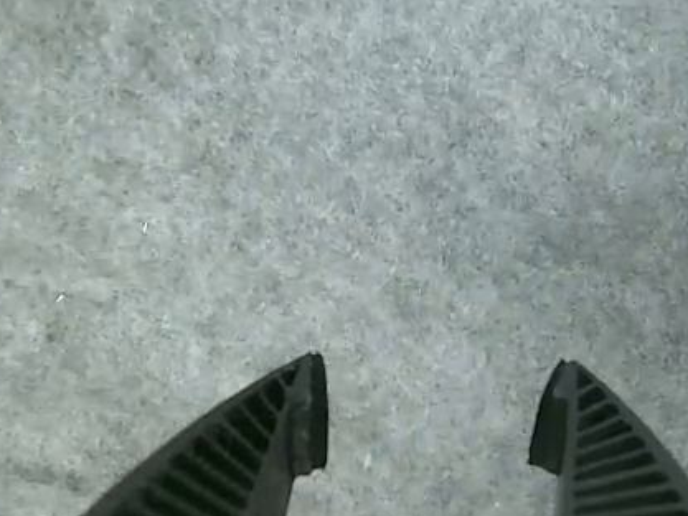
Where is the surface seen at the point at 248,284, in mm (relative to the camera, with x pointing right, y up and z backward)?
(-32, -9, -254)

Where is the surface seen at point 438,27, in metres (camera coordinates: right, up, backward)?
(0.032, 0.079, -0.255)

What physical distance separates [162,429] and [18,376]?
49 mm

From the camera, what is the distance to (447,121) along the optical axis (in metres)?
0.258

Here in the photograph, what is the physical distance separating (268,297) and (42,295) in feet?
0.237

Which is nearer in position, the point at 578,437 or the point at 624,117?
the point at 578,437

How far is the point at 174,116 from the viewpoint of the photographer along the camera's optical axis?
24.7cm

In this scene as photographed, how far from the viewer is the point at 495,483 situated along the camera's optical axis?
10.63 inches

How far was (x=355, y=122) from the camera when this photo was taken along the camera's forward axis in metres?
0.254

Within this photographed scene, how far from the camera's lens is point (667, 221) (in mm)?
270

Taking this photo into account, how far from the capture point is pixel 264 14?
248 mm

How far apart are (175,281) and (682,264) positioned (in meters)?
0.181

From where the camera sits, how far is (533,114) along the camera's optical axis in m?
0.261

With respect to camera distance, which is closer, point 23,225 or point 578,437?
point 578,437

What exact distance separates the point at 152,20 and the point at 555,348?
0.177m

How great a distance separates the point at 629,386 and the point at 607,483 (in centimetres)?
18.9

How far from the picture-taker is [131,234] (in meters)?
0.248

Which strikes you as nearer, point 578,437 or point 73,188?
point 578,437

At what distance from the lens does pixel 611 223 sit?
0.878 feet

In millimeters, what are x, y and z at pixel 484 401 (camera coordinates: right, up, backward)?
(50, -51, -267)

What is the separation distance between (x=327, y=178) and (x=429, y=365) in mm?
74
